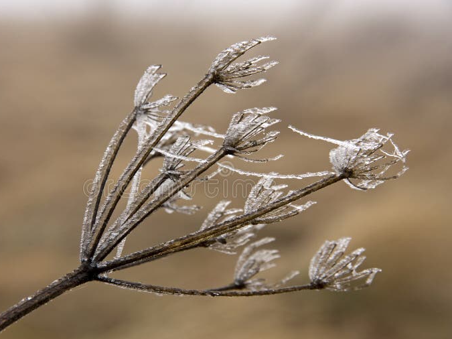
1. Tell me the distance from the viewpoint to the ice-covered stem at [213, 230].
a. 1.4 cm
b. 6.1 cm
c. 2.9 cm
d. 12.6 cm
d
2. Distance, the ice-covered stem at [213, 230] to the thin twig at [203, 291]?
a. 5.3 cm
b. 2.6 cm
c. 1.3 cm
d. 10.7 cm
c
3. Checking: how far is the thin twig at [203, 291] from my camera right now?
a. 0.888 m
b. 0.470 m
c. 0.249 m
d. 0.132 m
d
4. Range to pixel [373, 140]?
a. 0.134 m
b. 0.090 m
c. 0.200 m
a
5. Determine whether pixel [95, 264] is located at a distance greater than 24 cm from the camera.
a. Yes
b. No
b
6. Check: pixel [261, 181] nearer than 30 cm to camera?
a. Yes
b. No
a
